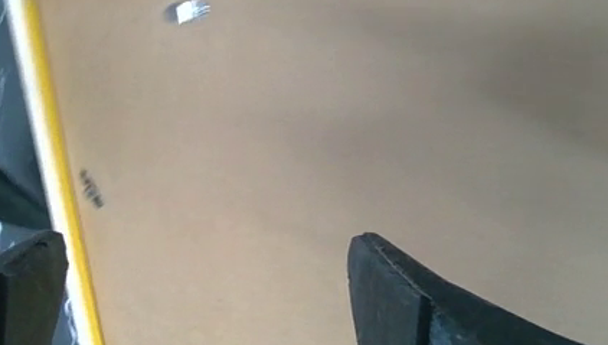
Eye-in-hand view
the surface at (257, 101) distance from viewpoint = 10.0 inches
the surface at (176, 272) depth from viewpoint = 12.7 inches
the surface at (430, 98) depth = 8.4 inches
